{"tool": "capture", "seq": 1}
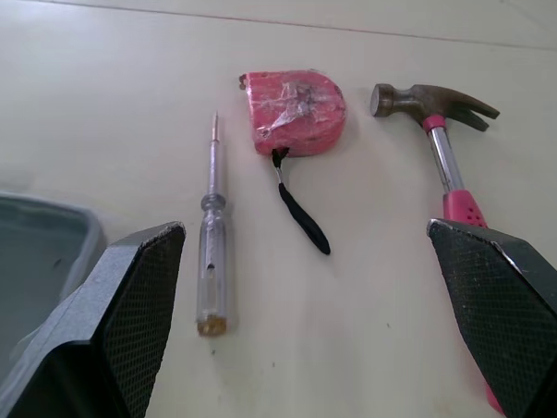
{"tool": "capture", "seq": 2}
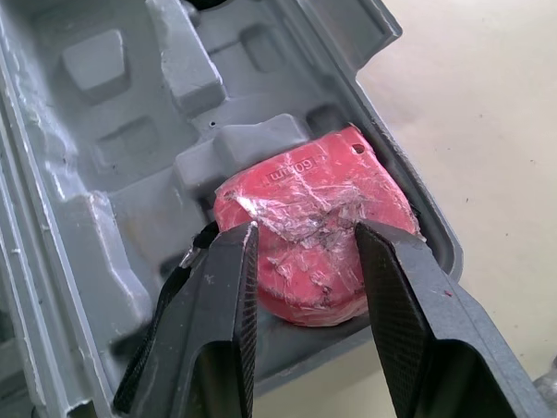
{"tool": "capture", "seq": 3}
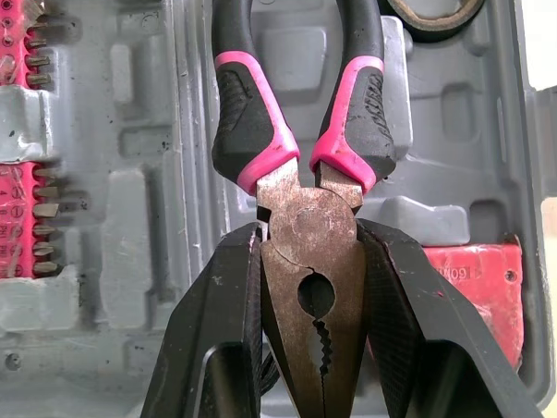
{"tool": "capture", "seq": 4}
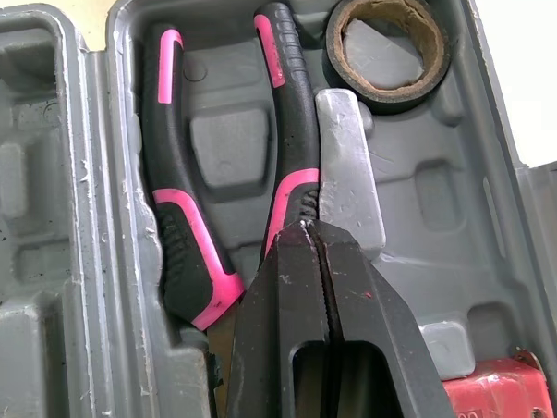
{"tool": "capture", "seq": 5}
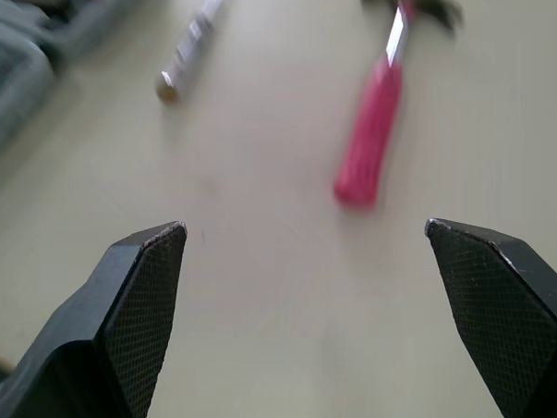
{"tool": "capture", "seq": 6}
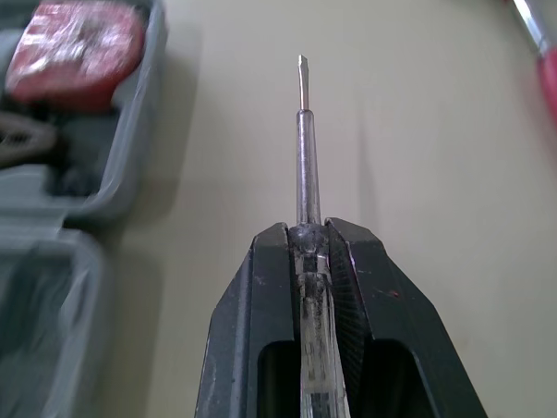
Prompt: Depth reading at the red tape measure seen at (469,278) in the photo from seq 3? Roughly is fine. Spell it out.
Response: thirteen centimetres

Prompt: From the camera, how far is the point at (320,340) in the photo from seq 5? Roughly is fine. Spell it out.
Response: seventeen centimetres

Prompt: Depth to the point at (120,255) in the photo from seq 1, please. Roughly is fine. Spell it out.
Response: seven centimetres

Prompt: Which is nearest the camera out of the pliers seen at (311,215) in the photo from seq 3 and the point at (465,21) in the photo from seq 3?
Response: the pliers seen at (311,215) in the photo from seq 3

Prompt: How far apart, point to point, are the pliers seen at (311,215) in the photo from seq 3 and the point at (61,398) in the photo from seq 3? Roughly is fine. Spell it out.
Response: thirteen centimetres

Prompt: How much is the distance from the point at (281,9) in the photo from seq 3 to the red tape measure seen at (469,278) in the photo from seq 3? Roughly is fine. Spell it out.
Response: thirteen centimetres

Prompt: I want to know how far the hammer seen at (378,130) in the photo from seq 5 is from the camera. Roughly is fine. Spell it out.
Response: twenty-one centimetres

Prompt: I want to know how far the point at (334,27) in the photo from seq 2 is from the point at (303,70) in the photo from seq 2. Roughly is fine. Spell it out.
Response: two centimetres

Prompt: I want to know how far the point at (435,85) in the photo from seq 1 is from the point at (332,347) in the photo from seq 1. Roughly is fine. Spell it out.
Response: eighteen centimetres

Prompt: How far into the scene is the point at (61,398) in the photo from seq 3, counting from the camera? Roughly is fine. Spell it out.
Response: fifteen centimetres

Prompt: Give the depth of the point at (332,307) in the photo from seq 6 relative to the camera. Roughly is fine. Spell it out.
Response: eight centimetres

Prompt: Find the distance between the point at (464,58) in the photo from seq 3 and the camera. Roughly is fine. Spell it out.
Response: fifteen centimetres

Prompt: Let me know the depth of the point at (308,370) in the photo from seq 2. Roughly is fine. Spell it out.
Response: ten centimetres

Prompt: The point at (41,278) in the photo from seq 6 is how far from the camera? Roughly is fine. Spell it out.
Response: thirteen centimetres

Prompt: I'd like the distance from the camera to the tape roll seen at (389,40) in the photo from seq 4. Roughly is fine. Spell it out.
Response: thirteen centimetres

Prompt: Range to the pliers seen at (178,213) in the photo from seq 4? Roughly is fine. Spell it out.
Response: eleven centimetres

